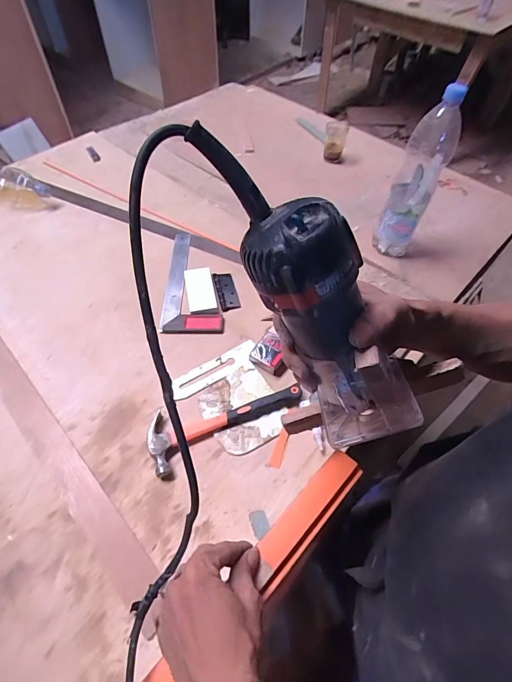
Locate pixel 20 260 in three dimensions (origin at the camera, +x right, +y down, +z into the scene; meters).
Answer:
(-0.544, -0.187, 0.847)

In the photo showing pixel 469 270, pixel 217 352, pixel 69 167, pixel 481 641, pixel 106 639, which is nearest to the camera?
pixel 481 641

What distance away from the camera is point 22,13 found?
1.966 m

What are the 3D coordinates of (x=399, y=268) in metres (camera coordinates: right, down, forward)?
(0.332, -0.168, 0.861)

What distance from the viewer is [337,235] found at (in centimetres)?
23.4

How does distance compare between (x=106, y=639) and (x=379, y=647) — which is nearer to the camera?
(x=379, y=647)

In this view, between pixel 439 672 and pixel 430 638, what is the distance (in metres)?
0.022

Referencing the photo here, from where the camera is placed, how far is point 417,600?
34.1 cm

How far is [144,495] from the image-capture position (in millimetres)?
564

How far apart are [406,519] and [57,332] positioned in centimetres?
68.6

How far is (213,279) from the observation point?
815mm

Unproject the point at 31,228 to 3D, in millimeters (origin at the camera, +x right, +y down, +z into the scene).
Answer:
(-564, -282, 922)

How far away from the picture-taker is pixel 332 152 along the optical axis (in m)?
1.083

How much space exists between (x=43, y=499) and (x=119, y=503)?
0.377 ft

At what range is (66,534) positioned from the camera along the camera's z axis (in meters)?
0.529

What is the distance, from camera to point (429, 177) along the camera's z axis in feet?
2.435

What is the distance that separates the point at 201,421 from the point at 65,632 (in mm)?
319

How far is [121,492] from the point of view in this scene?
56.5cm

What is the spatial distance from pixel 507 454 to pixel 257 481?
37.5 centimetres

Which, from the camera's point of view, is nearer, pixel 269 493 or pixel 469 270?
pixel 269 493

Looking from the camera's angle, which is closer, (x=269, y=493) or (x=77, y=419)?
(x=269, y=493)

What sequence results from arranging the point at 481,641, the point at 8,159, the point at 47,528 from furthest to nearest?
1. the point at 8,159
2. the point at 47,528
3. the point at 481,641

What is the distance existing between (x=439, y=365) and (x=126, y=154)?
113.0 cm
